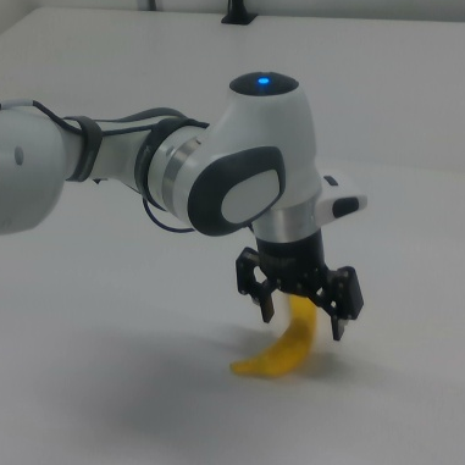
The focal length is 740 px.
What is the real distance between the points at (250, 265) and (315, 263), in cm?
9.6
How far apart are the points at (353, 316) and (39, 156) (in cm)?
45.6
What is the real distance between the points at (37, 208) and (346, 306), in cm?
42.7
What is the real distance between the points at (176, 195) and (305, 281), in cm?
23.5
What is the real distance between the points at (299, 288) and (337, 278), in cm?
4.6
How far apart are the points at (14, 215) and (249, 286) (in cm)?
43.3
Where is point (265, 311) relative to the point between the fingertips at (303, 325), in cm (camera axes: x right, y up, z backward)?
-4.6, 1.6, -0.7
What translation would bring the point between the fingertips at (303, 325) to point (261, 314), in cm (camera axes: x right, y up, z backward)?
-4.9, 1.0, -1.9
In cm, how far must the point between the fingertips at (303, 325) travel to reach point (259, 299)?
6.4
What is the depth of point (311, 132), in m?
0.754
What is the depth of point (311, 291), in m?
0.857
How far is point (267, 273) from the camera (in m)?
0.887
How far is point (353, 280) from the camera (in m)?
0.843
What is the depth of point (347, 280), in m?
0.831
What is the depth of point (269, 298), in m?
0.935
